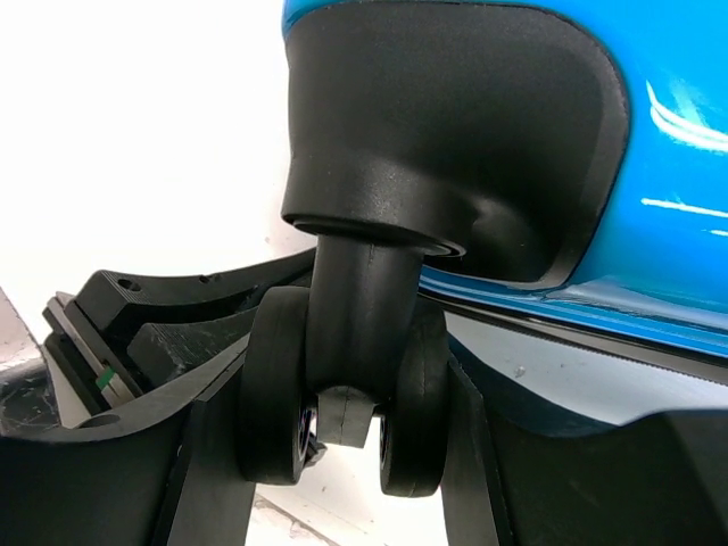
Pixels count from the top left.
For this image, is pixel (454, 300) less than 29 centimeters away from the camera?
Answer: Yes.
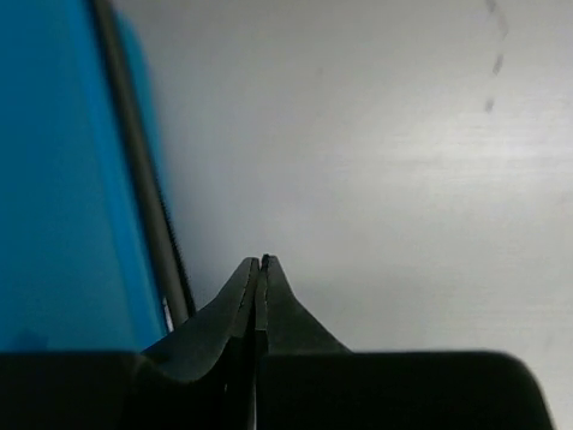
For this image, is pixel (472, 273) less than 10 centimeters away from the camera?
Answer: No.
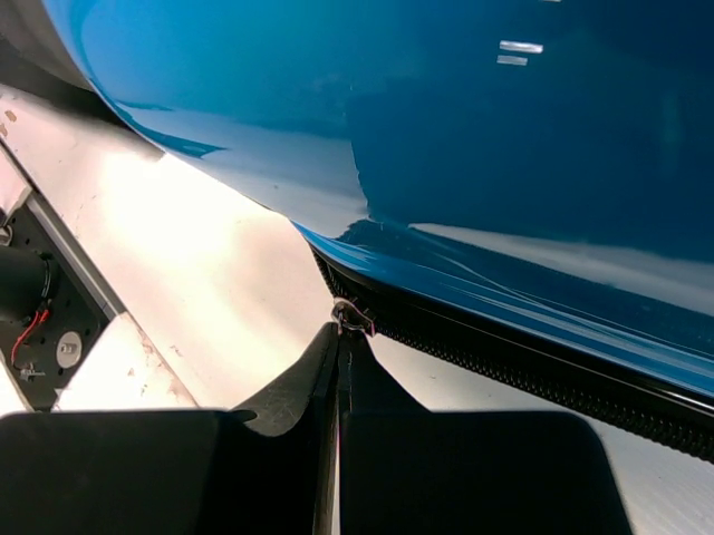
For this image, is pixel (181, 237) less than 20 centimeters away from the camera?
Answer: No.
